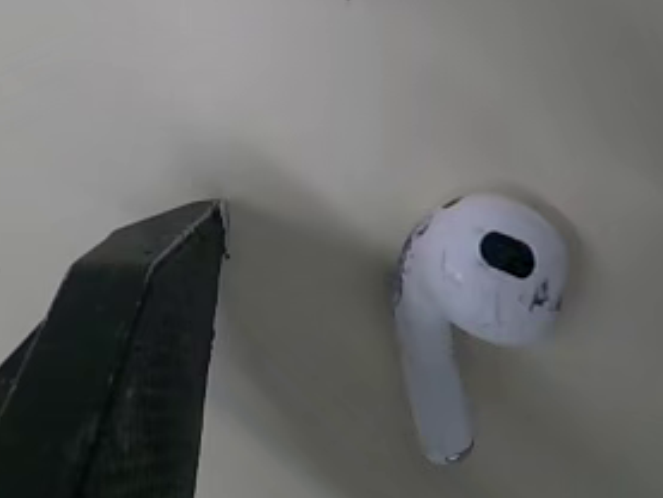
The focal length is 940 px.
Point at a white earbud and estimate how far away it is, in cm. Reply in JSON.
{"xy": [487, 262], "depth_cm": 10.3}
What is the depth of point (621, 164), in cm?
10.6
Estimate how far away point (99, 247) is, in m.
0.09
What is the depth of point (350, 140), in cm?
10.6
